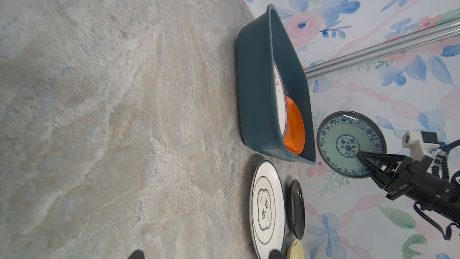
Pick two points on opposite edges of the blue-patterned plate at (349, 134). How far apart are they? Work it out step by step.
Real size ≈ 13.7 cm
Edges: (332, 169), (367, 117)
Size in the image = sqrt((367 - 332)^2 + (169 - 117)^2) = 63 px
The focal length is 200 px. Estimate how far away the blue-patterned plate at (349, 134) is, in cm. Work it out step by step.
Depth = focal length * real size / size in the image = 200 * 13.7 / 63 = 43.5 cm
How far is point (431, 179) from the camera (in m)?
0.370
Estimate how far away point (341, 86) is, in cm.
73.1
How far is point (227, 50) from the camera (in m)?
0.341
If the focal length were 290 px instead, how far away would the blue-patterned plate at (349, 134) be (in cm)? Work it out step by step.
Depth = focal length * real size / size in the image = 290 * 13.7 / 63 = 63.1 cm
